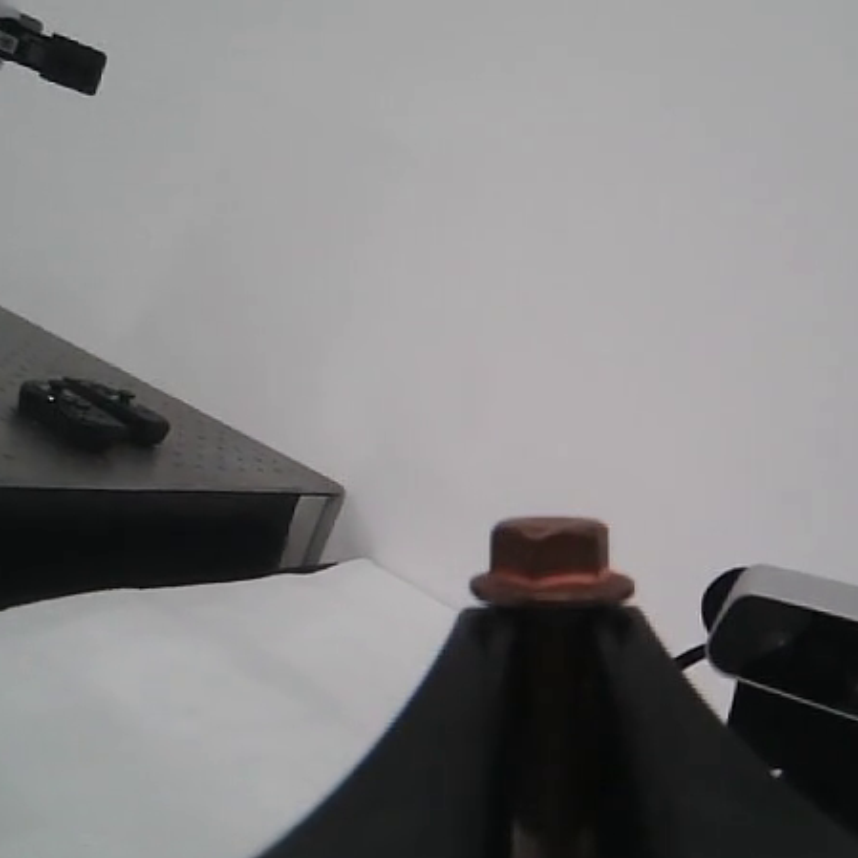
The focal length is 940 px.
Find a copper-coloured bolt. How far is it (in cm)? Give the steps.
Pixel: (547, 558)
Edges: (552, 518), (552, 604)
Apparent size = 604 - 518 = 86 px
Physical size: about 1.0 cm
Distance = focal length * physical size / apparent size = 940 * 1.0 / 86 = 10.9 cm
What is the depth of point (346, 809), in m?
0.07
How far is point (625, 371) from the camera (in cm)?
80.1
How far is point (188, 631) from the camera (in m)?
0.61
